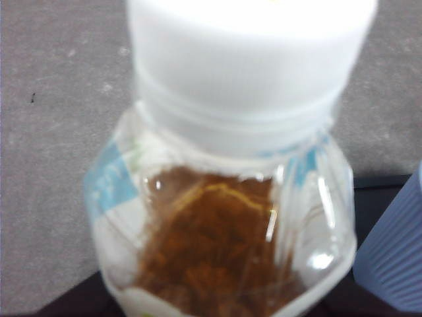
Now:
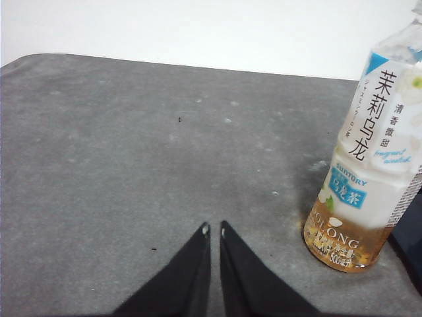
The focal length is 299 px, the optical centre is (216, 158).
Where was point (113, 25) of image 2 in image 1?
out of view
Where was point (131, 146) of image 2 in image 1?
out of view
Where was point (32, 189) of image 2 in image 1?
out of view
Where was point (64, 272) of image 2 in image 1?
out of view
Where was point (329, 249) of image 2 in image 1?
out of view
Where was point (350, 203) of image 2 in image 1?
out of view
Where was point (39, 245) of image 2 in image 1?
out of view
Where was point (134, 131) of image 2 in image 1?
out of view
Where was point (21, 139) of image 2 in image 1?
out of view
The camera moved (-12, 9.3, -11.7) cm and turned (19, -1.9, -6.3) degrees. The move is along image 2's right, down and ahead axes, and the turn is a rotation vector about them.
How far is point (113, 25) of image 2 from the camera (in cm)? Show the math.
In image 1: out of view, so can't triangulate
Depth ≈ 63.2 cm
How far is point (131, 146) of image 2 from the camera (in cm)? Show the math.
In image 1: out of view, so can't triangulate
Depth ≈ 38.5 cm
